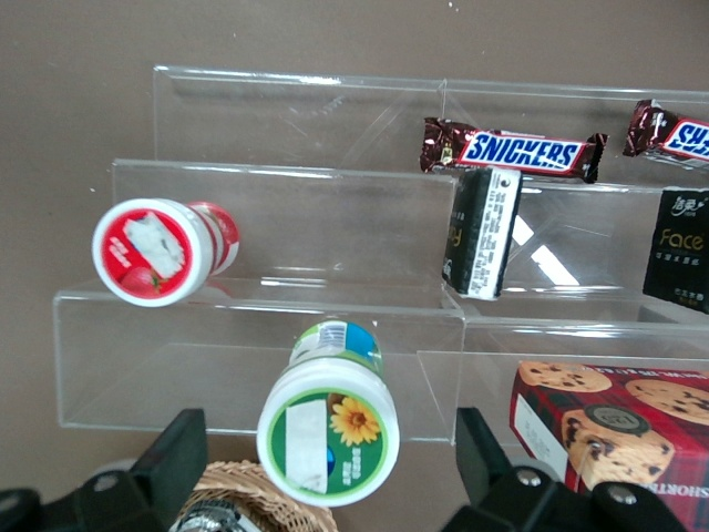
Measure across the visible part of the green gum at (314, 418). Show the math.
Real size ≈ 5.3 cm
Opposite edges: (256, 434), (392, 398)
Size in the image = √((392 − 256)² + (434 − 398)²) = 141 px
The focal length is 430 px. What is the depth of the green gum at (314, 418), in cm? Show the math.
Depth = focal length × real size ÷ size in the image = 430 × 5.3 ÷ 141 = 16.2 cm
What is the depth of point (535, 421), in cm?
21.1
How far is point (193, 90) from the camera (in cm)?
36.3
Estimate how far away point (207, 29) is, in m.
0.36
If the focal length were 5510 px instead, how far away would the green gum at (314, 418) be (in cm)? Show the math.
Depth = focal length × real size ÷ size in the image = 5510 × 5.3 ÷ 141 = 207.1 cm
